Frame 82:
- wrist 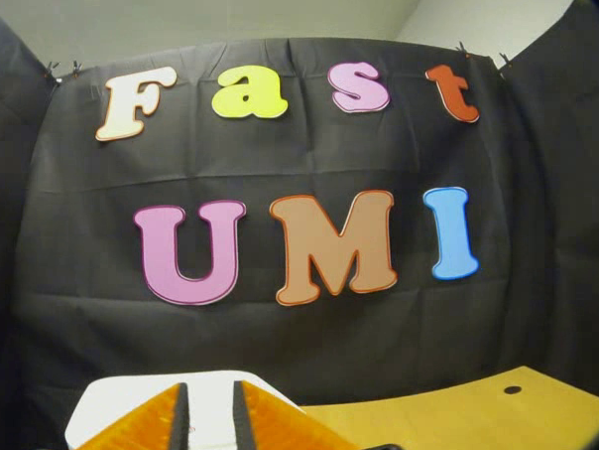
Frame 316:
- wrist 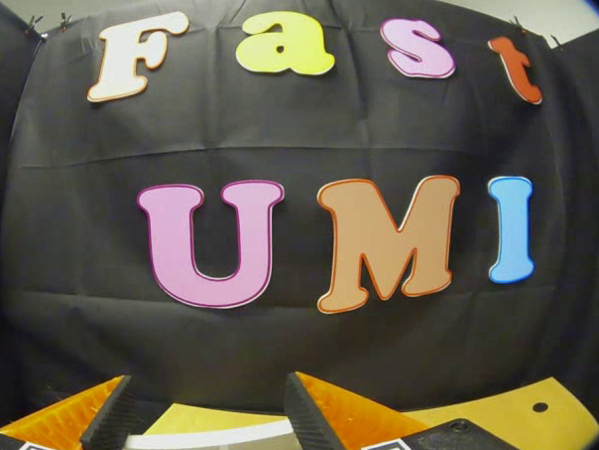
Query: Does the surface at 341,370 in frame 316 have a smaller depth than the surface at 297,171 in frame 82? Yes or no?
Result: yes
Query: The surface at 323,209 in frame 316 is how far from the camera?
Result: 59.7 cm
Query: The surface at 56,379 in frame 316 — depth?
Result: 56.0 cm
